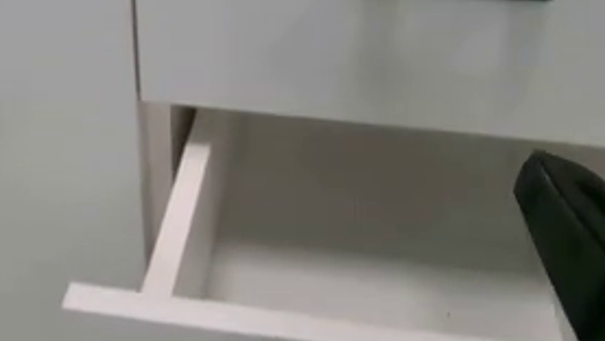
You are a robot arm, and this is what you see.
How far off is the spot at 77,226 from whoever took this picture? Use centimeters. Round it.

Estimated at 54 cm.

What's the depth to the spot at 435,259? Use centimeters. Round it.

Maybe 63 cm.

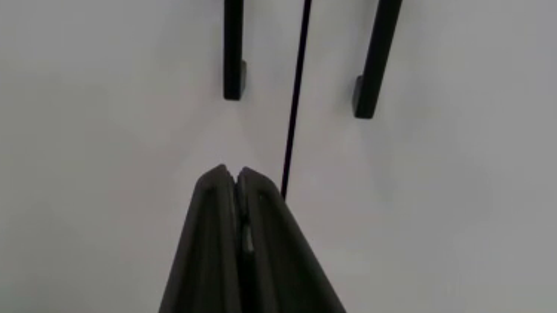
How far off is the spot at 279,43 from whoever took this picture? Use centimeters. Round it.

Estimated at 30 cm.

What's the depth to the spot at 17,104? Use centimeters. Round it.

Maybe 33 cm.

